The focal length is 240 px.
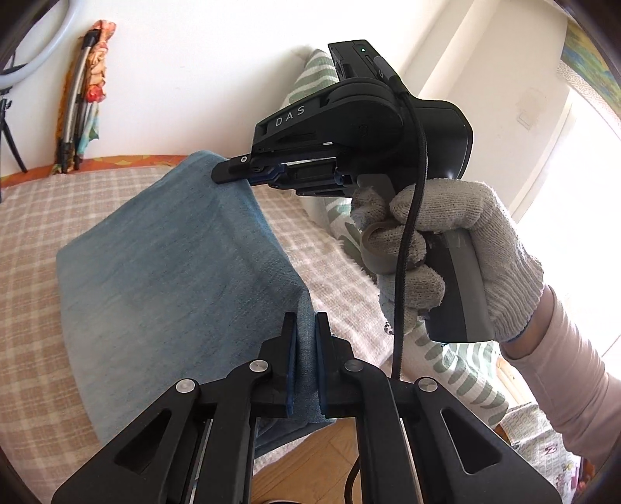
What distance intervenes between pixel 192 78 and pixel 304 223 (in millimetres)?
447

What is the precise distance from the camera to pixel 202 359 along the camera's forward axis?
0.14 meters

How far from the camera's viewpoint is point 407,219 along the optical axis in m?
0.10

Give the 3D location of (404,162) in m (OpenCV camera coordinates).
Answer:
(0.050, -0.048, 0.109)

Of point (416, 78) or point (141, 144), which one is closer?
point (141, 144)

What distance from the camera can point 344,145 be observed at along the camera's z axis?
12.0cm

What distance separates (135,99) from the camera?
0.34 m

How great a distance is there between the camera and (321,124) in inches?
4.10

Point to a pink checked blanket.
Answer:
(35,240)

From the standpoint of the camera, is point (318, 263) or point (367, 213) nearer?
point (367, 213)

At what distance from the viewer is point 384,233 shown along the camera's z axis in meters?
0.12

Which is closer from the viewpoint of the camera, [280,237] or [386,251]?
[386,251]

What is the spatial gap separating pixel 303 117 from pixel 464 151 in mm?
82

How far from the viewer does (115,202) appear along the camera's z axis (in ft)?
0.98

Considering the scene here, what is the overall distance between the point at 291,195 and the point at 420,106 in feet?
1.69

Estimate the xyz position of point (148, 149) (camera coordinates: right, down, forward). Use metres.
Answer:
(-0.387, -0.262, 0.451)

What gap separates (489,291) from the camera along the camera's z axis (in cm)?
9.9

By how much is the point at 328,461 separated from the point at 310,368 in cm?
59.7
